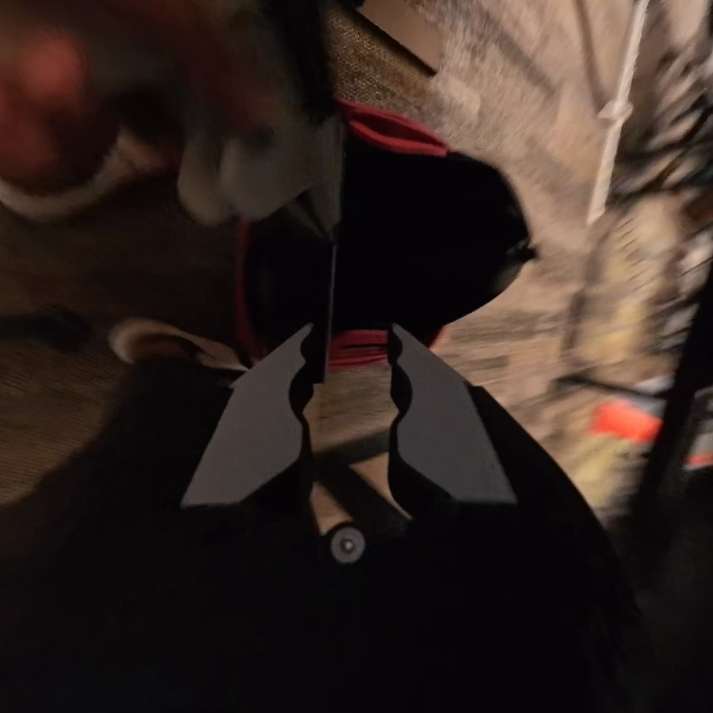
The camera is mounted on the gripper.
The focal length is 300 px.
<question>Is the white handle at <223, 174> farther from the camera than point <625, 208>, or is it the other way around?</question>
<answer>point <625, 208></answer>
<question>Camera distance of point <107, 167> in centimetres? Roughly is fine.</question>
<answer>41cm</answer>
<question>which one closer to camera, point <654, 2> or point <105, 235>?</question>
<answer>point <105, 235></answer>
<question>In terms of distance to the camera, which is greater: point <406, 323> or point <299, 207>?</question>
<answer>point <406, 323></answer>
